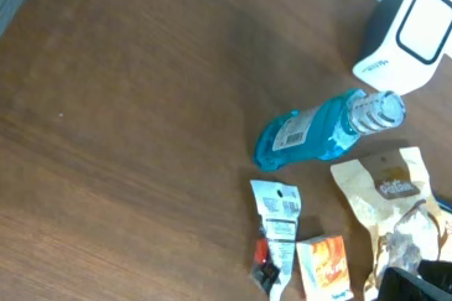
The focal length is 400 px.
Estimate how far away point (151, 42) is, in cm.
44.4
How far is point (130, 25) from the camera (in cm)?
43.7
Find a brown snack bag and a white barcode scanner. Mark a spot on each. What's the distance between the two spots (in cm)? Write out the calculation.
Brown snack bag: at (382, 180), depth: about 52.6 cm
White barcode scanner: at (414, 15), depth: about 49.7 cm
Difference across the image: about 20.9 cm
Depth difference = 52.6 - 49.7 = 2.9 cm
Distance = sqrt(difference across the image^2 + depth difference^2) = sqrt(20.9^2 + 2.9^2) = 21.1 cm
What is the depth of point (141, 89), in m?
0.431
